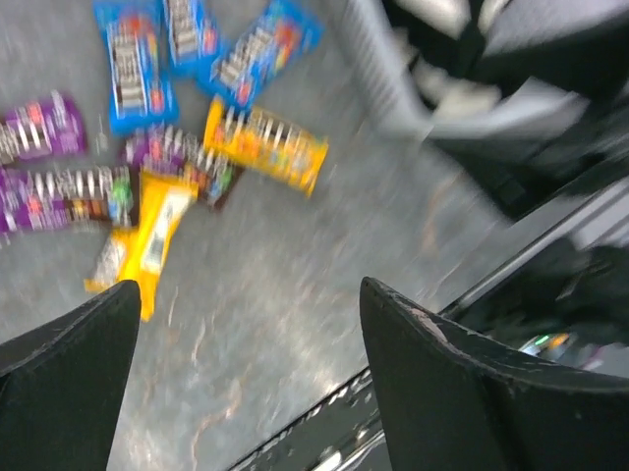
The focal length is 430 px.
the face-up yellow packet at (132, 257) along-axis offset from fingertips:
14.8 centimeters
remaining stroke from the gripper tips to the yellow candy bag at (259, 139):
25.8 centimeters
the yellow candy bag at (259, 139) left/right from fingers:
1.0 centimeters to the right
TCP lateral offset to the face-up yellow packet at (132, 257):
10.6 centimeters to the left
